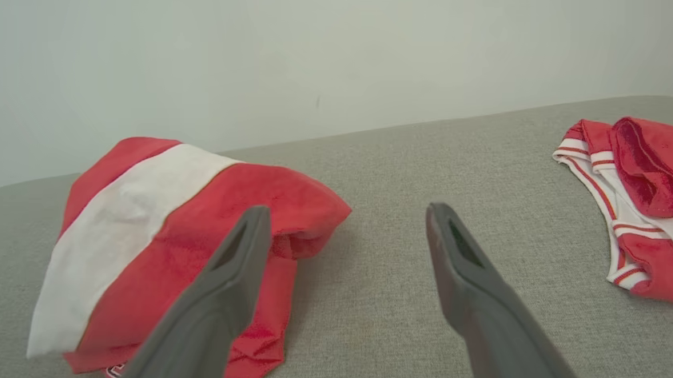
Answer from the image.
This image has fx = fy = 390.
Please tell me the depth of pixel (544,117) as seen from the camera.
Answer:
42.5 centimetres
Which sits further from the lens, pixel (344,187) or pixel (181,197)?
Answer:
pixel (344,187)
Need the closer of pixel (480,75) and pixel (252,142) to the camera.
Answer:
pixel (480,75)
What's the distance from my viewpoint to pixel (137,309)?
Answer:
20.0 centimetres
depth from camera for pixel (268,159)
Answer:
45.6 centimetres
